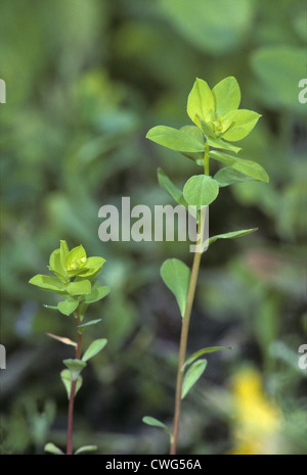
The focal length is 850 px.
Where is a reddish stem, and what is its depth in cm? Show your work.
Position in the image: (73, 396)
Endpoints: (68, 455), (78, 315)
Size in the image = sqrt((78 - 68)^2 + (455 - 315)^2) = 140 px
Physical size: about 4.3 cm
Depth = focal length * physical size / size in the image = 850 * 4.3 / 140 = 26.1 cm
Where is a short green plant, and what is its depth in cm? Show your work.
Position in the image: (202, 193)
Endpoints: (171, 454), (223, 80)
Size in the image = sqrt((223 - 171)^2 + (454 - 80)^2) = 378 px
Physical size: about 10.6 cm
Depth = focal length * physical size / size in the image = 850 * 10.6 / 378 = 23.8 cm
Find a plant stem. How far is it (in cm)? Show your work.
Position in the image: (185, 321)
Endpoints: (170, 453), (207, 143)
Size in the image = sqrt((207 - 170)^2 + (453 - 143)^2) = 312 px
Physical size: about 9.1 cm
Depth = focal length * physical size / size in the image = 850 * 9.1 / 312 = 24.8 cm
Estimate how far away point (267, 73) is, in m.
0.352
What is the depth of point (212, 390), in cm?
36.5
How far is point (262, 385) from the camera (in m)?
0.363
